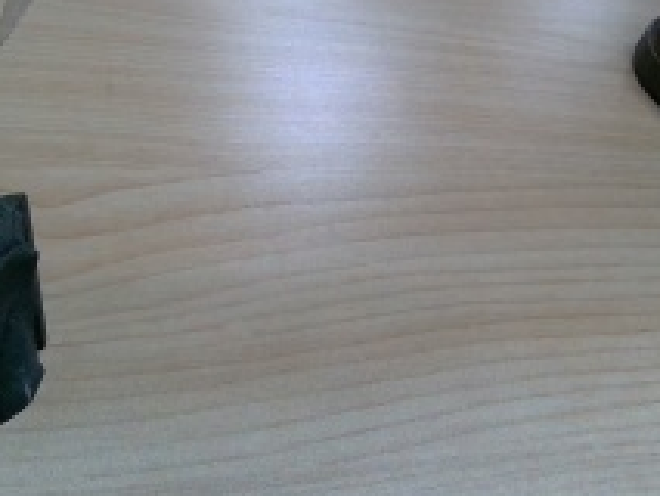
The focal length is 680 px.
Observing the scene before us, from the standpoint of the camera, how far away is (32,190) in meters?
0.169

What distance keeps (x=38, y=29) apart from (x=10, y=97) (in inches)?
1.54

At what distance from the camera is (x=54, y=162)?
0.581 ft

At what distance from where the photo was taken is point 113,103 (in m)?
0.199

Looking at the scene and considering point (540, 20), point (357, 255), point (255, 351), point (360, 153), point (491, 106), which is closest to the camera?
point (255, 351)

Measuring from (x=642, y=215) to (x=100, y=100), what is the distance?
171 mm

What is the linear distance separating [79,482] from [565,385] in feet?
0.356

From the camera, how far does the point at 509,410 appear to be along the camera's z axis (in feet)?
0.504

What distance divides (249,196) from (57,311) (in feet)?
0.196

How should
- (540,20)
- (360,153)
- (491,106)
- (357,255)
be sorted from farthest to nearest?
(540,20) → (491,106) → (360,153) → (357,255)

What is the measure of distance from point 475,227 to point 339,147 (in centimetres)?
4.8

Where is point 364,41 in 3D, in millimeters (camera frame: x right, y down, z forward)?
(13, -79, 253)

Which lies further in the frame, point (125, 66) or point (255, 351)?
point (125, 66)

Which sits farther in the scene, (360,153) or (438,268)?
(360,153)

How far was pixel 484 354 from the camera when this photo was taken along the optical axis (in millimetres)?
163

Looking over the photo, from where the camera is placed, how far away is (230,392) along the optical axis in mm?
143

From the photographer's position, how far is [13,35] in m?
0.212

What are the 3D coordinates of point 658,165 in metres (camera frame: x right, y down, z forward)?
(0.113, -0.029, 0.235)

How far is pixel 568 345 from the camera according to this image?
0.170 metres

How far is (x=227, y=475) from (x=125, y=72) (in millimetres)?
136

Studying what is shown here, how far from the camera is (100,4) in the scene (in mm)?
235

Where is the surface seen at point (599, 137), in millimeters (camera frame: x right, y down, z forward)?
(95, -39, 239)

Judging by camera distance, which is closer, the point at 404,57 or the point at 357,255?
the point at 357,255
